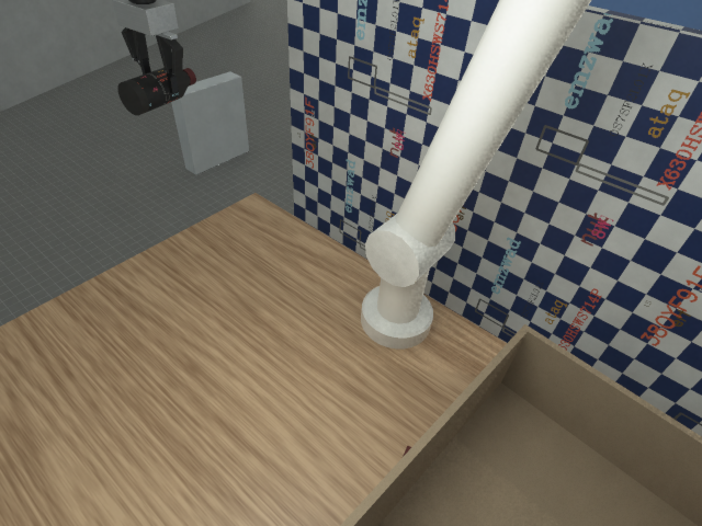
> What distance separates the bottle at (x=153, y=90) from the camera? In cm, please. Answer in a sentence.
The depth is 76.9 cm.
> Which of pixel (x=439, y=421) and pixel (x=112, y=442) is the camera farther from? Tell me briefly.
pixel (x=112, y=442)
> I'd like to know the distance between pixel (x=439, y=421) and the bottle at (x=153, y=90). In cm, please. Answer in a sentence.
That's roughly 69.7 cm.
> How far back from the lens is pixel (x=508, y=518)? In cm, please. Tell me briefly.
Roughly 51.3 cm from the viewpoint.
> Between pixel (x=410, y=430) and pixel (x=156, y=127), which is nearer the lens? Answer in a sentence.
Pixel (x=410, y=430) sits closer.
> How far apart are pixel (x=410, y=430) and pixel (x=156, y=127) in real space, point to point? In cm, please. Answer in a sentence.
I'd say 247.6 cm.
